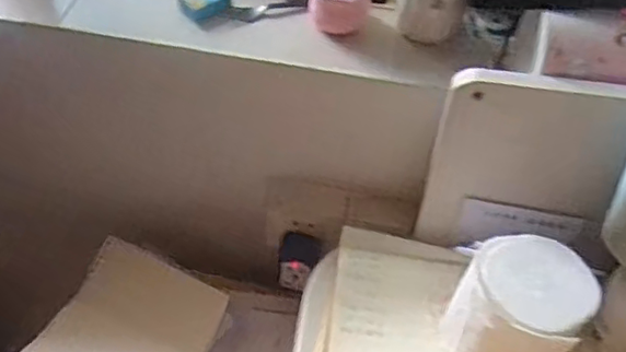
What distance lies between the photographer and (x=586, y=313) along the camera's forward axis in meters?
0.50

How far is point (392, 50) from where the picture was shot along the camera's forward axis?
652mm

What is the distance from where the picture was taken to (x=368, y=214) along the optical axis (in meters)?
0.69

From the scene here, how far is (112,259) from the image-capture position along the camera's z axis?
77.6 centimetres

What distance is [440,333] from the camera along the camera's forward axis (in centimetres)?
61.0

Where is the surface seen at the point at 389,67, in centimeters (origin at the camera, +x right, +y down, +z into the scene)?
(7.6, -11.0, 66.3)

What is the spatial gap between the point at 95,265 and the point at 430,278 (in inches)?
15.56

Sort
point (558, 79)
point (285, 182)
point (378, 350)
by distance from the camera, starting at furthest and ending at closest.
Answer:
point (285, 182)
point (378, 350)
point (558, 79)

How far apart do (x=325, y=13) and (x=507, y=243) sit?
26.1 cm

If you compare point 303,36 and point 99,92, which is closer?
point 303,36

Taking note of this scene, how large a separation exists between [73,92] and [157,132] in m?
0.10

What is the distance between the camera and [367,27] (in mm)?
634

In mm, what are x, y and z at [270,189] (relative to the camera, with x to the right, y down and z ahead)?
(-50, 16, 770)

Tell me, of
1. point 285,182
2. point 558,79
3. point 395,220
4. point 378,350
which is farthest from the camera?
point 285,182

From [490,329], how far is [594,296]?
0.267ft

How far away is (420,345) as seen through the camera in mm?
605

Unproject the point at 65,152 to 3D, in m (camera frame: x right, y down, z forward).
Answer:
(-0.277, -0.026, 0.720)

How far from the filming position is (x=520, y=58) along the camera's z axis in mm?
560

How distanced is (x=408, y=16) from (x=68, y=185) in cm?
42.0

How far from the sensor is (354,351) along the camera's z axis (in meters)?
0.60

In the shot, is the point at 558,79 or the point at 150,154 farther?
the point at 150,154

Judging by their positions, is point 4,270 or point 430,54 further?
point 4,270
